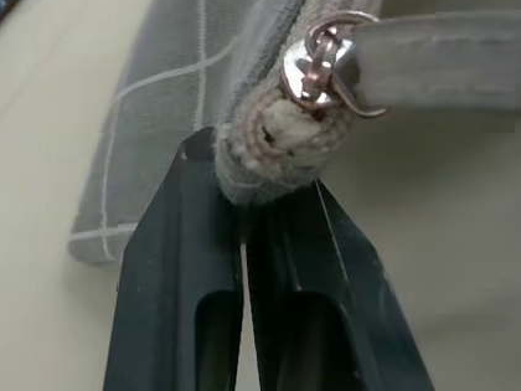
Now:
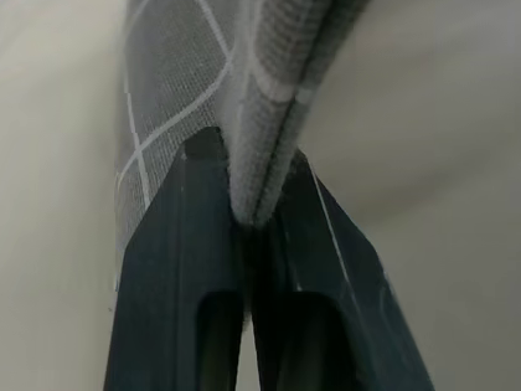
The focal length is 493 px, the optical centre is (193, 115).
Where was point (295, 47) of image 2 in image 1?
moved
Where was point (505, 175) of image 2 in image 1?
out of view
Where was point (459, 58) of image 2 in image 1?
out of view
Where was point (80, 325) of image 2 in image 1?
hidden
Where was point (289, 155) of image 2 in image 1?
on the gripper
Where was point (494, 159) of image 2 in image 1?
out of view
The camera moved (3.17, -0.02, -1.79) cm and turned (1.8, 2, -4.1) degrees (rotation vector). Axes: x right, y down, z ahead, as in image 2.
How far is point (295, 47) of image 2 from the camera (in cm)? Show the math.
In image 1: it moved, so can't triangulate
Depth ≈ 5.8 cm
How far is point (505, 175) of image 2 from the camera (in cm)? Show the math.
In image 1: out of view, so can't triangulate
Depth ≈ 10.6 cm
